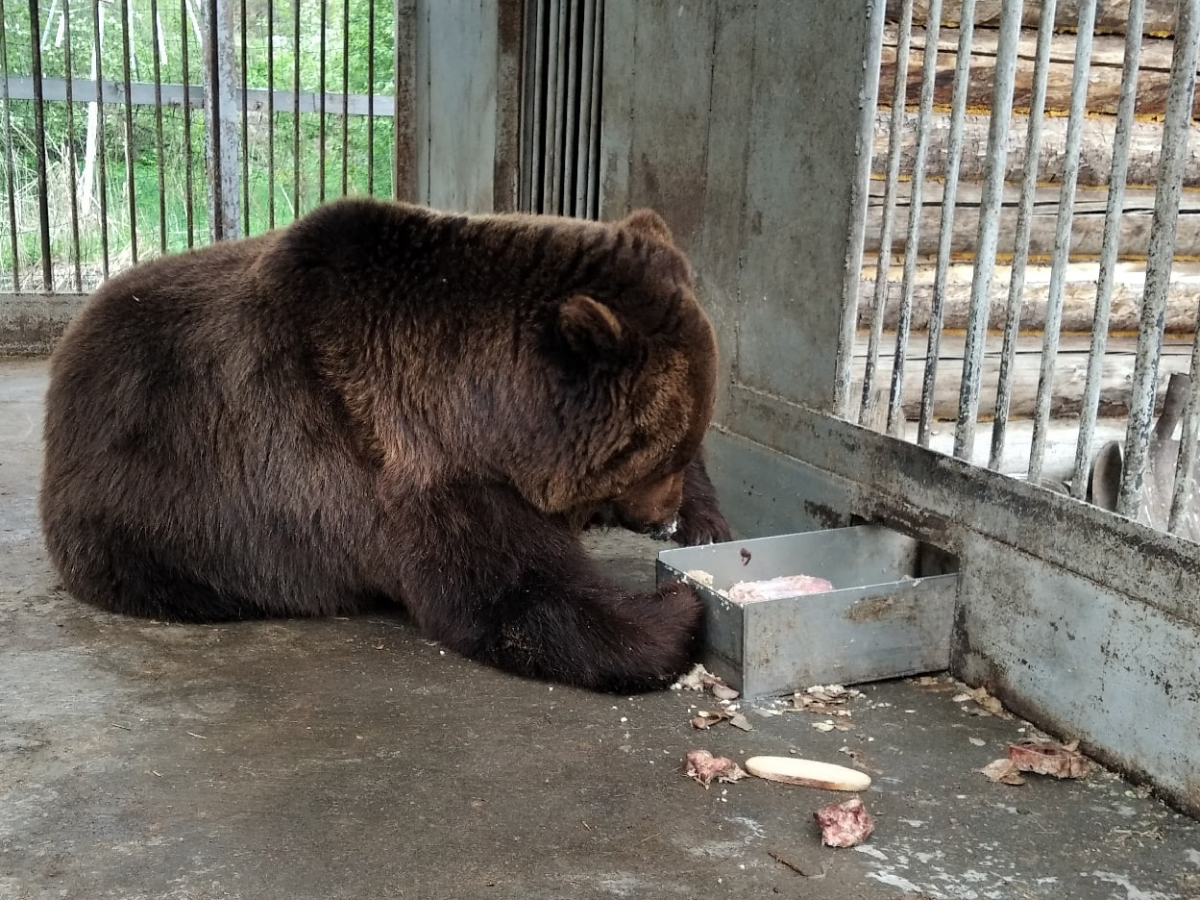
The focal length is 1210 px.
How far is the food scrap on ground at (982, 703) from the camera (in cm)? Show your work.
Opposite edges: (960, 692), (1010, 717)
Real size ~ 16.2 cm
Size in pixels = sqrt((1010 - 960)**2 + (717 - 692)**2) = 56 px
Depth = focal length * real size / size in pixels = 1210 * 16.2 / 56 = 350.0 cm
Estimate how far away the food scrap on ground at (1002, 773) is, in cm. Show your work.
Opposite edges: (980, 770), (1024, 778)
Real size ~ 11.4 cm
Size in pixels = sqrt((1024 - 980)**2 + (778 - 770)**2) = 45 px
Depth = focal length * real size / size in pixels = 1210 * 11.4 / 45 = 306.5 cm
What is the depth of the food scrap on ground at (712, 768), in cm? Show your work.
Opposite edges: (686, 756), (745, 776)
Real size ~ 15.6 cm
Size in pixels = sqrt((745 - 686)**2 + (776 - 756)**2) = 62 px
Depth = focal length * real size / size in pixels = 1210 * 15.6 / 62 = 304.5 cm
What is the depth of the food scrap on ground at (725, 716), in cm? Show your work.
Opposite edges: (690, 722), (751, 724)
Real size ~ 16.8 cm
Size in pixels = sqrt((751 - 690)**2 + (724 - 722)**2) = 61 px
Depth = focal length * real size / size in pixels = 1210 * 16.8 / 61 = 333.2 cm
